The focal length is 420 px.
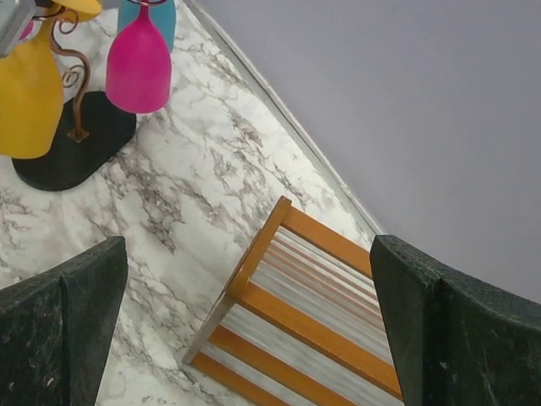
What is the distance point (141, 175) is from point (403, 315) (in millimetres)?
627

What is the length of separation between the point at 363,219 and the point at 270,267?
467 mm

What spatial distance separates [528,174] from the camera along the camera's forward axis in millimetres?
545

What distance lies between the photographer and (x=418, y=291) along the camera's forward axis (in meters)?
0.11

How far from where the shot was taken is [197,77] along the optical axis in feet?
2.75

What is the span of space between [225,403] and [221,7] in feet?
2.61

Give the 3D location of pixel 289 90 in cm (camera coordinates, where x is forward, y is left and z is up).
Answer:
(85.1, -3.9, 23.3)

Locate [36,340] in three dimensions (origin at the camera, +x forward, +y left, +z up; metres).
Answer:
(0.088, 0.050, -0.029)

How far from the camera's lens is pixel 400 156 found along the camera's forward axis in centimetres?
69.8

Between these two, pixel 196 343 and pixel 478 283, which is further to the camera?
pixel 196 343

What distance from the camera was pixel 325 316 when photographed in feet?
1.16

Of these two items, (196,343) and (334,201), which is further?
(334,201)

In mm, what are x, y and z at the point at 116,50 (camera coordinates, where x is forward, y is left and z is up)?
(487, 183, 182)

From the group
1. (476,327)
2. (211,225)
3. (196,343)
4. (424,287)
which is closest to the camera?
(476,327)

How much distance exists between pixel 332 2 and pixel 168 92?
1.105 ft

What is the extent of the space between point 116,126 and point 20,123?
303mm

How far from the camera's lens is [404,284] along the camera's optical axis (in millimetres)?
118

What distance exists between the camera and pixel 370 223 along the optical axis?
0.78 metres

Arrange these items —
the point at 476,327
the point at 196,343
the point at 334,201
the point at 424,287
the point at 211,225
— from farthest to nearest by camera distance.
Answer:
the point at 334,201 > the point at 211,225 > the point at 196,343 > the point at 424,287 > the point at 476,327

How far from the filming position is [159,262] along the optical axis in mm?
623

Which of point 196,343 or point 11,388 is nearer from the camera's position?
point 11,388

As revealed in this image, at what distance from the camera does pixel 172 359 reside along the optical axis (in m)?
0.56

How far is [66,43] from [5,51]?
639 mm
